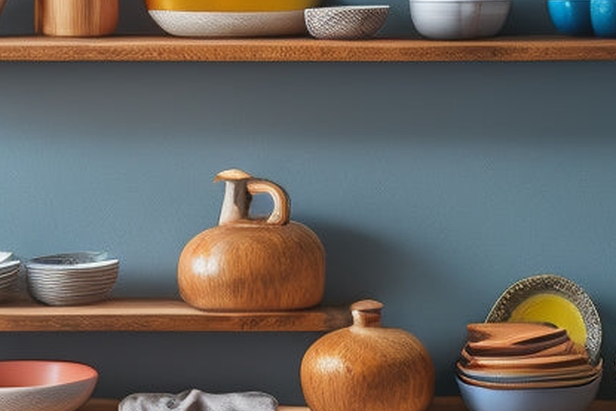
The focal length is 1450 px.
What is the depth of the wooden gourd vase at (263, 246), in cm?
249.4
